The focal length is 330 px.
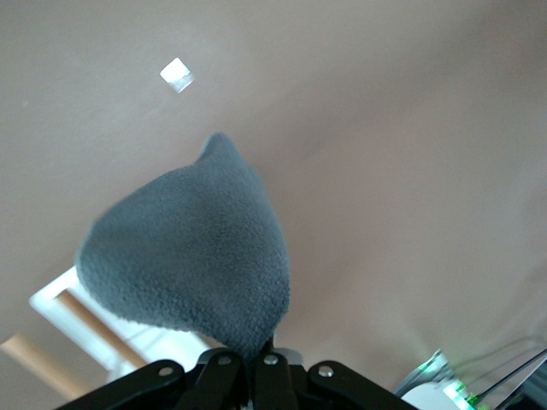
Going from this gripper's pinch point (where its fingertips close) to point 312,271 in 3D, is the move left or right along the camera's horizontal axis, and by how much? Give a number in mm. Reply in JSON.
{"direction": "right", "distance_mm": 66}

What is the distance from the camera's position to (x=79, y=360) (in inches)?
16.73

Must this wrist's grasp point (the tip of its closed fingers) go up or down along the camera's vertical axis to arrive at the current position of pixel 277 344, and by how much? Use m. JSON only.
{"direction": "down", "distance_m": 0.149}

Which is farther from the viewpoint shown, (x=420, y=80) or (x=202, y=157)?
(x=420, y=80)

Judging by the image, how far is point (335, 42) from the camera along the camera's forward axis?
0.443m

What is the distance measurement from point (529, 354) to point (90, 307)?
870 millimetres

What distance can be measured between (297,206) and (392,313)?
27.4 centimetres

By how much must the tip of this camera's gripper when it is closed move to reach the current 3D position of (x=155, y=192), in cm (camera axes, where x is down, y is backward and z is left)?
(-7.2, -4.4, 6.6)

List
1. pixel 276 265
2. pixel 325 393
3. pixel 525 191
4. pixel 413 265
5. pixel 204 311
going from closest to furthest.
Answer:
pixel 325 393
pixel 204 311
pixel 276 265
pixel 413 265
pixel 525 191

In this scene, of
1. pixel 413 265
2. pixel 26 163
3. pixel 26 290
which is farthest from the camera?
pixel 413 265

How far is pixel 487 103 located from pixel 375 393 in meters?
0.595

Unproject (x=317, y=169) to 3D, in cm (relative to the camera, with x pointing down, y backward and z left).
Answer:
(-5.6, -47.4, -5.9)

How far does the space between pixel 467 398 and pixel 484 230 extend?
0.345 metres

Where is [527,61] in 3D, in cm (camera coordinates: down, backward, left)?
(-24.7, -55.2, -42.2)

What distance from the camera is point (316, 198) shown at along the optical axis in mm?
483

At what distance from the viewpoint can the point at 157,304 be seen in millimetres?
142

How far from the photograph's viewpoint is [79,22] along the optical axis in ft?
1.154

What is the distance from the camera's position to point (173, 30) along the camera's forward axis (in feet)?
1.249

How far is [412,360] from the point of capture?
2.018ft

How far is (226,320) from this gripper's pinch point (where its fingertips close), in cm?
3.6

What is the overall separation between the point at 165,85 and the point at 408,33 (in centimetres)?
34.8

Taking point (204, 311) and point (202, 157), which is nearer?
point (204, 311)

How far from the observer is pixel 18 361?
40.0cm

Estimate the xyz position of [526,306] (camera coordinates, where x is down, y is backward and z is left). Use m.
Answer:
(0.204, -0.686, -0.524)

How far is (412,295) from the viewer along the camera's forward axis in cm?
58.0

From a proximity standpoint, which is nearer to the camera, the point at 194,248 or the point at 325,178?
the point at 194,248

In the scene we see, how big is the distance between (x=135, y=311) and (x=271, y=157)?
33.1 cm
